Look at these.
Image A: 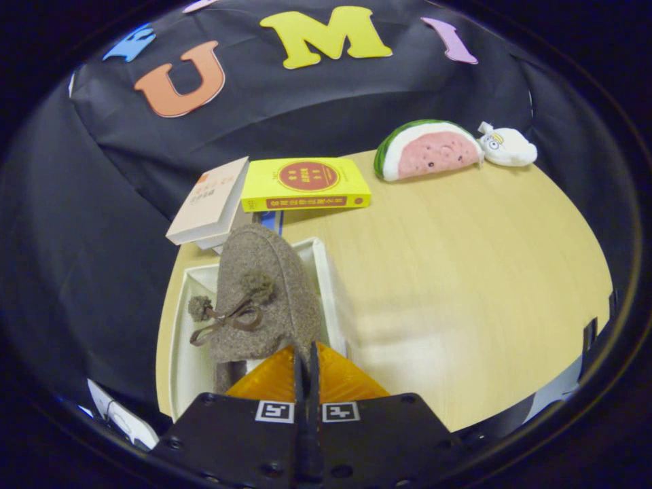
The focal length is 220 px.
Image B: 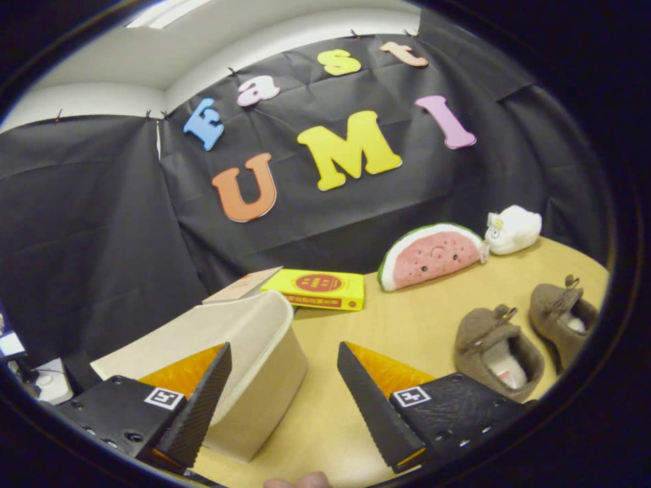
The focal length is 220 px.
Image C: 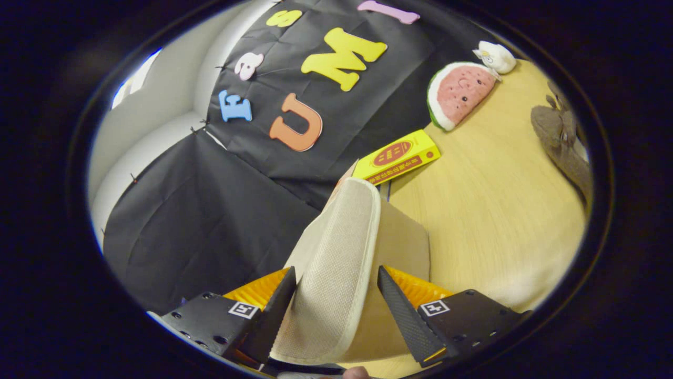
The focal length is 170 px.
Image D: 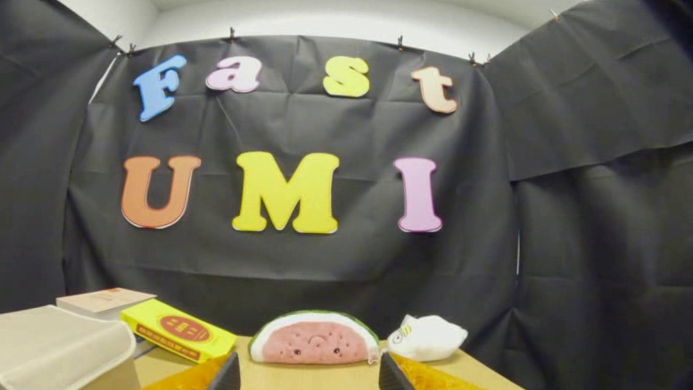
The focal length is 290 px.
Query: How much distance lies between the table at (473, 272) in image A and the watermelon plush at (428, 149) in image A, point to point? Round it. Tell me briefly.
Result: I'd say 0.32 metres.
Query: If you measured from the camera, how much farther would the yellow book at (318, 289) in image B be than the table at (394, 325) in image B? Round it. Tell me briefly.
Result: Estimated 0.14 metres.
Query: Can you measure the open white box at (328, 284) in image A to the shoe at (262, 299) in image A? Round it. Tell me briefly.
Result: Best guess: 0.07 metres.
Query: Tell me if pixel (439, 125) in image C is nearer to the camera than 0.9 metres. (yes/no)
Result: Yes.
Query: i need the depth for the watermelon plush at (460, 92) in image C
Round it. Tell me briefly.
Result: Close to 0.29 metres.
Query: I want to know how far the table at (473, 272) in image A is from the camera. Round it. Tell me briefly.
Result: 0.32 metres or so.
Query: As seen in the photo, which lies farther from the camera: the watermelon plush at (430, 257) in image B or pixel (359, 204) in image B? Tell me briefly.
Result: It would be pixel (359, 204) in image B.
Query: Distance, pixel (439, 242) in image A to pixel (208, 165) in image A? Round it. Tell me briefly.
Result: The distance is about 0.81 metres.
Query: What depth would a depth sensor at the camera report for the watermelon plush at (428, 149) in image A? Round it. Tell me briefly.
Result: Close to 0.42 metres.
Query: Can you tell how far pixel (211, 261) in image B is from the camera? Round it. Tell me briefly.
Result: About 1.02 metres.
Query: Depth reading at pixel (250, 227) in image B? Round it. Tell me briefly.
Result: Somewhere near 0.96 metres.
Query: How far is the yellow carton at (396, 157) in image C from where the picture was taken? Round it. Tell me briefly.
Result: Roughly 0.45 metres from the viewpoint.
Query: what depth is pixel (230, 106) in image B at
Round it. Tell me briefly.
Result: Close to 0.85 metres.
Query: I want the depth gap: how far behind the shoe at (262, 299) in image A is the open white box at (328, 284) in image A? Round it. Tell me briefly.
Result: The open white box at (328, 284) in image A is 0.05 metres farther back.
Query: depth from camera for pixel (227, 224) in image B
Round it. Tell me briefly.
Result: Estimated at 0.99 metres.
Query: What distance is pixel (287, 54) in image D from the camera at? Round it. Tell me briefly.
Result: It's 1.11 metres away.
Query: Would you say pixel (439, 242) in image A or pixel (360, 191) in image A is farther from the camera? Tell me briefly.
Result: Pixel (360, 191) in image A, by depth.
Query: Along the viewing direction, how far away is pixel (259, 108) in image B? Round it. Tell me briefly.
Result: The depth is 0.83 metres.
